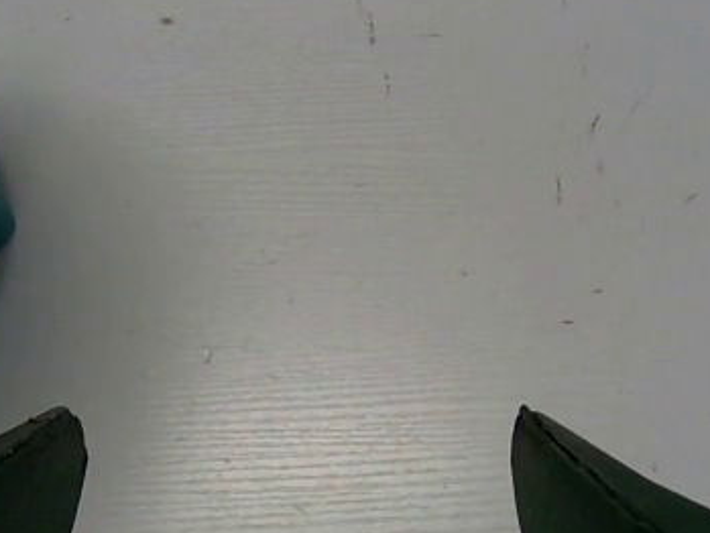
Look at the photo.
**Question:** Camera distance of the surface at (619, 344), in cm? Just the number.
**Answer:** 36.2

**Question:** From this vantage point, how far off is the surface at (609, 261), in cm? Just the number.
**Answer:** 38.0

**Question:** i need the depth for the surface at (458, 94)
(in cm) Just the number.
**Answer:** 42.2

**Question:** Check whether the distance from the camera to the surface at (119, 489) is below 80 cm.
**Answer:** yes

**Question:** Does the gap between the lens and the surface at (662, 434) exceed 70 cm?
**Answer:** no

